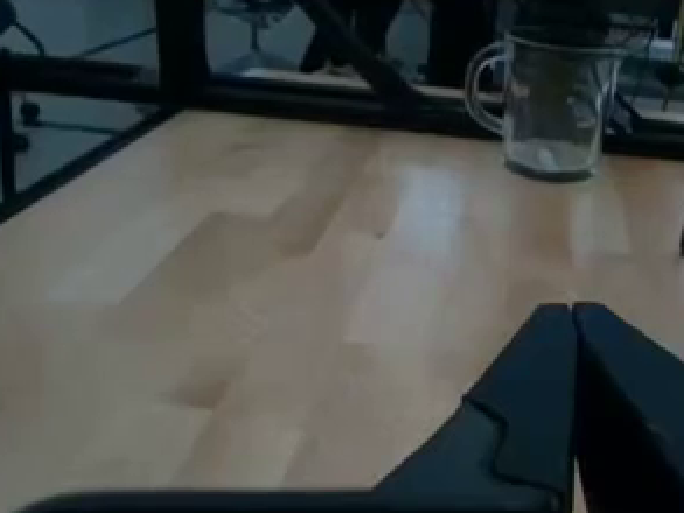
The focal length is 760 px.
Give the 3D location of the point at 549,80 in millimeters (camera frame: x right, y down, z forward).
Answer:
(170, -144, 598)

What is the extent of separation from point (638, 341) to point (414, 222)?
1.549 feet

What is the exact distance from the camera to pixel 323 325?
437 millimetres

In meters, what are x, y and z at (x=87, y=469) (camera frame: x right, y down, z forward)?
(-0.100, 0.086, 0.341)

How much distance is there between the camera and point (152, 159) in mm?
661

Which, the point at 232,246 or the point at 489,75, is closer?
the point at 232,246

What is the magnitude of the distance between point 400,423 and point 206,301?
15.3cm

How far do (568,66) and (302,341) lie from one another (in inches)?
12.91

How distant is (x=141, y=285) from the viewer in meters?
0.477

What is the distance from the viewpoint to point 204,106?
80.7 centimetres

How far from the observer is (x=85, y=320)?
17.50 inches

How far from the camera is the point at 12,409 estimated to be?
37.7 centimetres

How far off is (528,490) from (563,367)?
26 mm

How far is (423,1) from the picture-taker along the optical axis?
3.882 feet

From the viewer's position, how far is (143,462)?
34.4 cm

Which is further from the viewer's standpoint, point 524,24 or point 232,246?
point 524,24

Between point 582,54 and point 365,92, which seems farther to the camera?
point 365,92

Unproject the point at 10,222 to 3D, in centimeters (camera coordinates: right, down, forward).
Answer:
(-21.1, -2.4, 54.8)

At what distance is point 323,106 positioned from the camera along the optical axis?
2.545 feet

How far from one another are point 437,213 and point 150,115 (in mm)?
331

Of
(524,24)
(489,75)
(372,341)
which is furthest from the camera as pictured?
(489,75)

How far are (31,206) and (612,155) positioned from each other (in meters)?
0.490

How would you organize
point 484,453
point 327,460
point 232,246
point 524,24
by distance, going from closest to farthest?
point 484,453, point 327,460, point 232,246, point 524,24
